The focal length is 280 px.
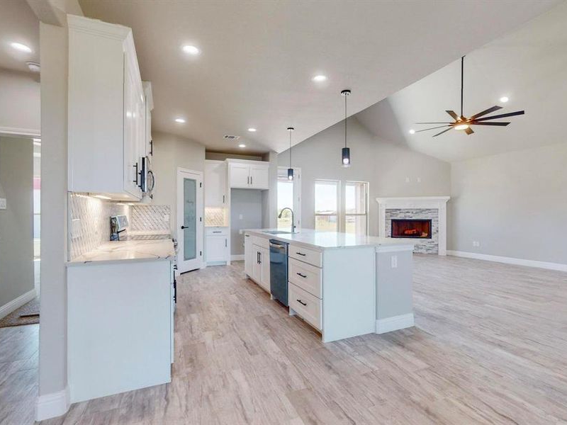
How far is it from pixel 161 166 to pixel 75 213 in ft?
11.2

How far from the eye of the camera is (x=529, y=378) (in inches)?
78.5

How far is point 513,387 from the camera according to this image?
189 cm

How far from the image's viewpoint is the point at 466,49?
2.42 metres

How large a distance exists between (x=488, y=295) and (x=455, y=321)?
1473 mm

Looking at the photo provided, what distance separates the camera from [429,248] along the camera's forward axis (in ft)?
25.7

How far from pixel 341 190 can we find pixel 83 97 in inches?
274

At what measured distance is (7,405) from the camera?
71.6 inches

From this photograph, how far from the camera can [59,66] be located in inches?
69.0

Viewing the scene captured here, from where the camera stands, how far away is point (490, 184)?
677 cm

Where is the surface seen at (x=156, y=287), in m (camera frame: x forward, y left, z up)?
(1.98, 0.88, -0.53)

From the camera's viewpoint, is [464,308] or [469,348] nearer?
[469,348]

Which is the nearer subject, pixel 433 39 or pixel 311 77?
pixel 433 39

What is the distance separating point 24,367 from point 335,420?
2445 millimetres

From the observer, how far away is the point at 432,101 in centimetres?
579

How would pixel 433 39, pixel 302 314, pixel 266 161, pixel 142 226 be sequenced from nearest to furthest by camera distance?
pixel 433 39 → pixel 302 314 → pixel 142 226 → pixel 266 161

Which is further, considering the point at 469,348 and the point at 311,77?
the point at 311,77

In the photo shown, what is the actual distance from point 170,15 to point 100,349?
2.37m

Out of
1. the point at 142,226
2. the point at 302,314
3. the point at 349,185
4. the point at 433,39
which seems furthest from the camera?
the point at 349,185

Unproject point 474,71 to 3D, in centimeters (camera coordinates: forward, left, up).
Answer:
(461, -325, 239)

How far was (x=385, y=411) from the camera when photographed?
1676mm

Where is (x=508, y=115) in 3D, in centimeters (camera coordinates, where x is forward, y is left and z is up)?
(364, -303, 131)

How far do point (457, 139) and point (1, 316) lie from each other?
8656 mm
